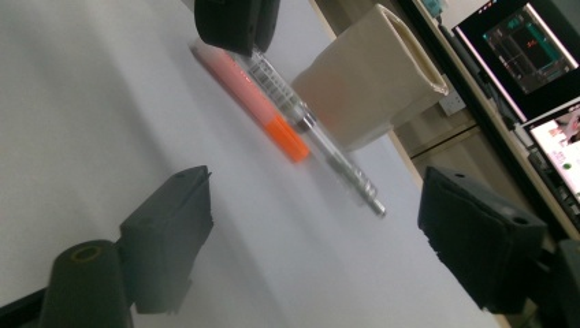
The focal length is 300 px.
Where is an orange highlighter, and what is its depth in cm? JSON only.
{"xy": [229, 73], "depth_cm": 22.2}
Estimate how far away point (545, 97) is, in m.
1.57
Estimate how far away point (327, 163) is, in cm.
13.5
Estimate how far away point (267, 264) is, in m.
0.18
